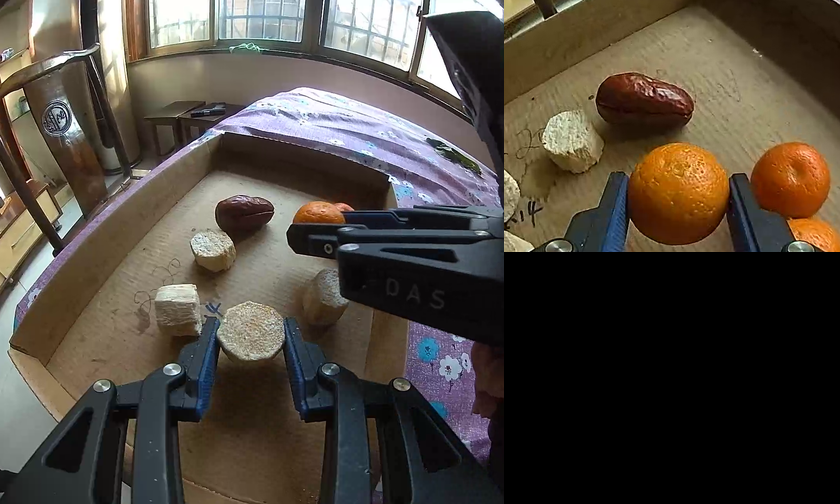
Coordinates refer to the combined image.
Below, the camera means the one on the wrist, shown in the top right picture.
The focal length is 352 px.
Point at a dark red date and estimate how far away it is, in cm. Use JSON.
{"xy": [645, 97], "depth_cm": 16.7}
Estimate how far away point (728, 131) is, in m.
0.179
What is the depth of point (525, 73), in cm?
21.7
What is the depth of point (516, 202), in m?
0.164
